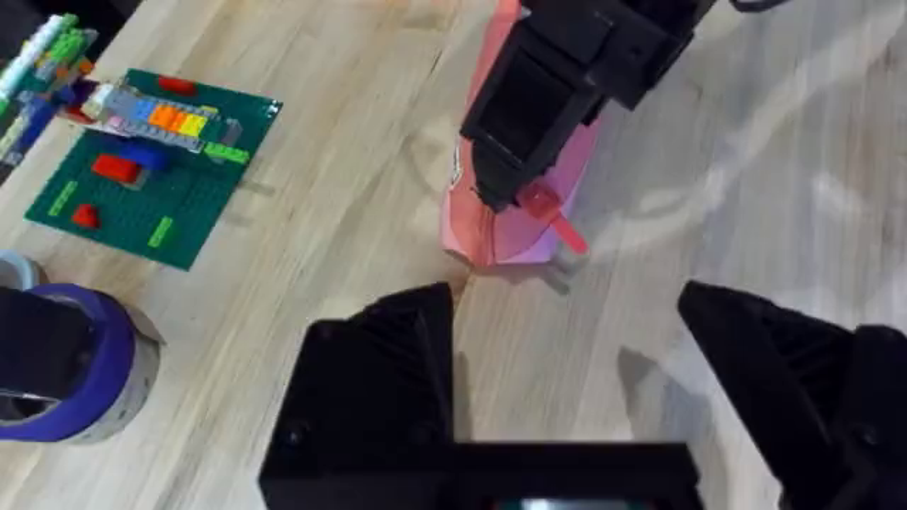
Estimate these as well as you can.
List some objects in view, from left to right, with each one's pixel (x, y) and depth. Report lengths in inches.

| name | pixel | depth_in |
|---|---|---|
| blue lego brick | [43, 114] | 13.8 |
| green lego brick | [71, 43] | 13.8 |
| red lego brick | [74, 114] | 14.8 |
| red lego brick | [85, 216] | 15.6 |
| purple tape roll | [111, 366] | 12.4 |
| red lego brick | [114, 167] | 15.7 |
| blue lego brick | [142, 111] | 14.5 |
| blue lego brick | [145, 155] | 15.9 |
| green lego brick | [165, 224] | 15.2 |
| green lego baseplate | [175, 211] | 15.8 |
| red lego brick | [176, 85] | 17.6 |
| green lego brick | [213, 131] | 14.1 |
| green lego brick | [216, 150] | 14.0 |

